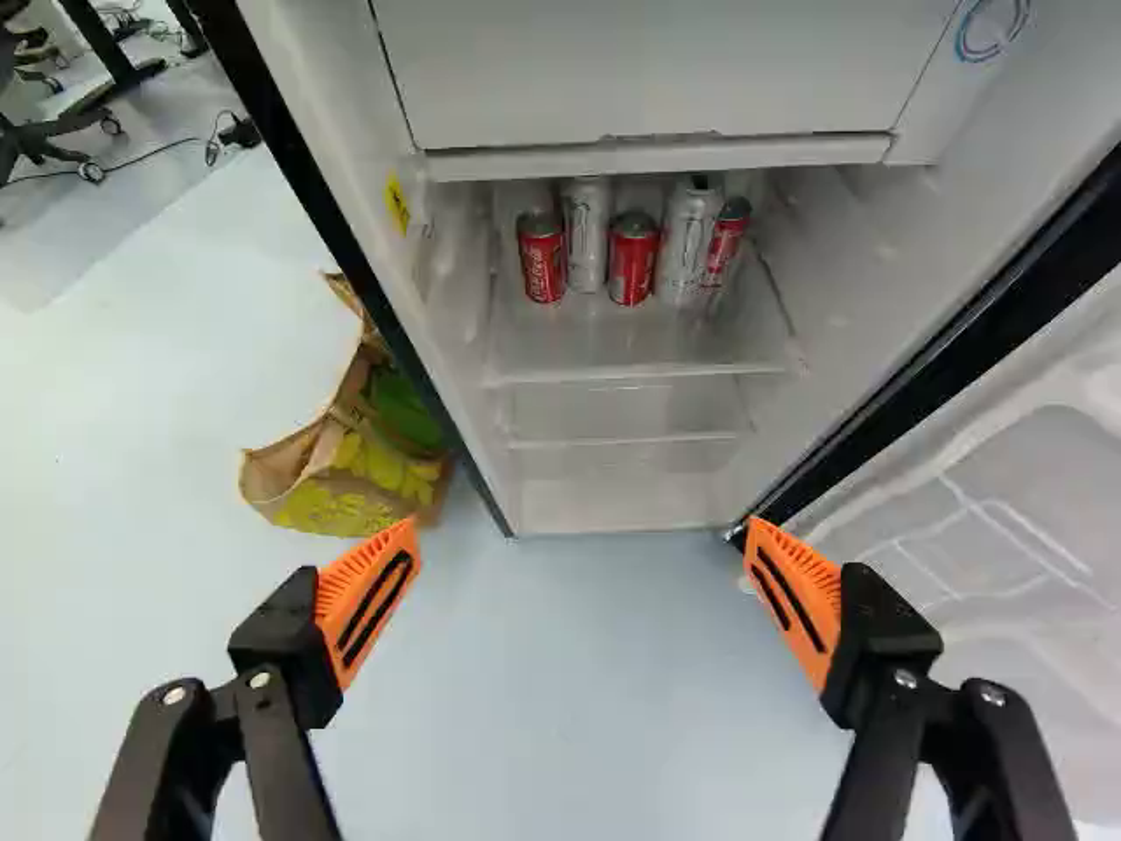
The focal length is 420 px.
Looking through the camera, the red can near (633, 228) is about 0.48m away.
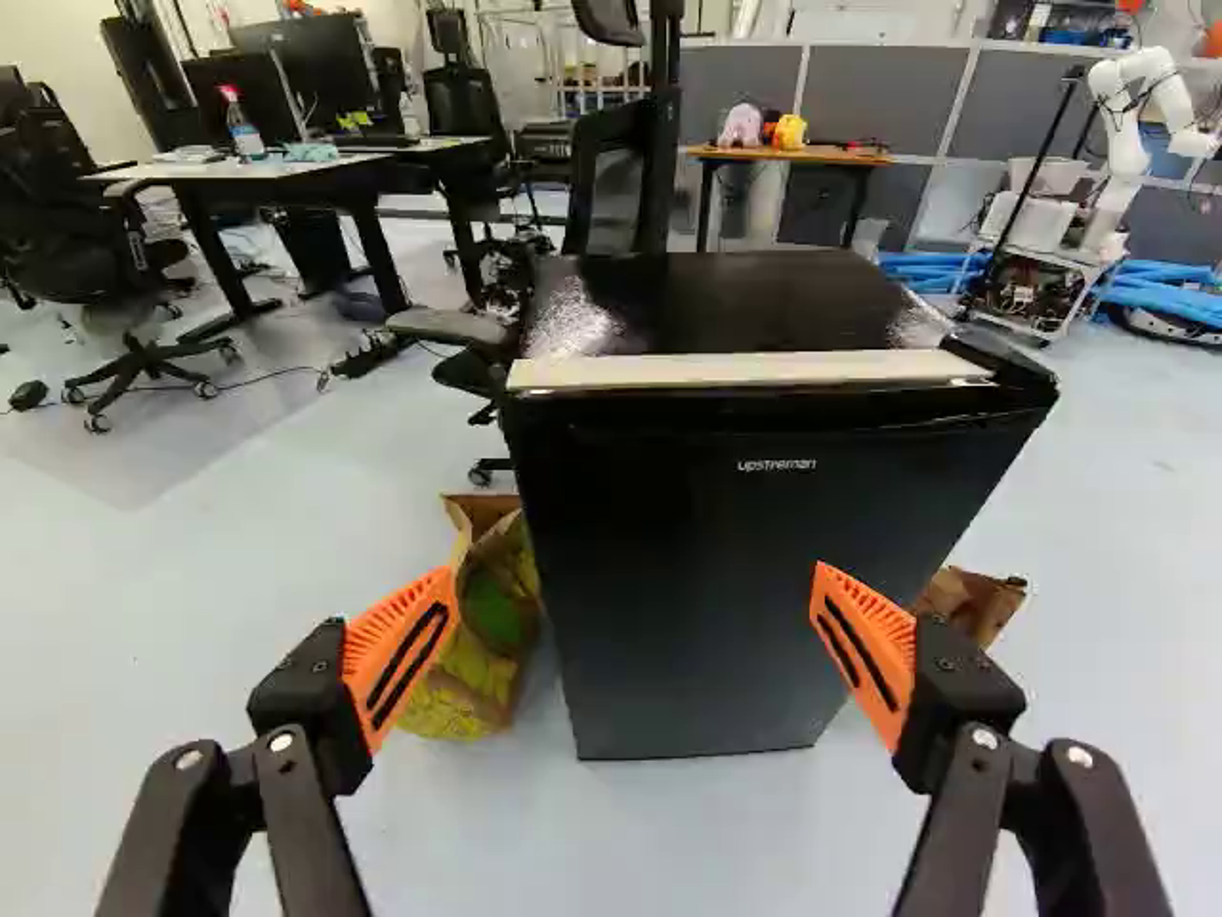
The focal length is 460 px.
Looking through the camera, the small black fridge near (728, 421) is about 0.38m away.
